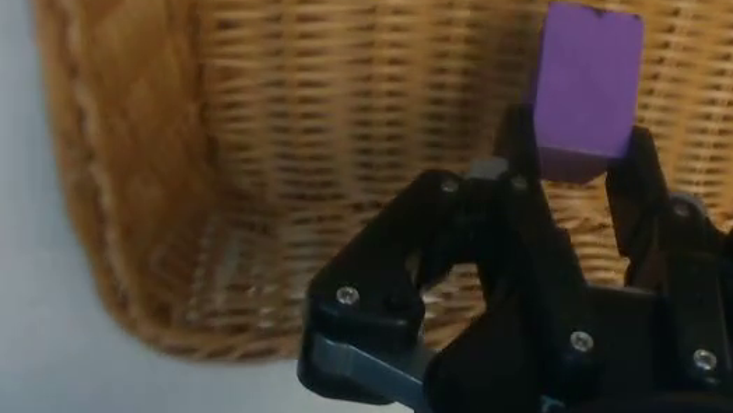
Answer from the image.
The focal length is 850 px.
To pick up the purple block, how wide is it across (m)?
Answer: 0.027 m
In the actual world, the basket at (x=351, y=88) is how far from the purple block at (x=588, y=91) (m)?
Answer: 0.089 m
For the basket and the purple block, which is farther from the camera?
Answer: The basket
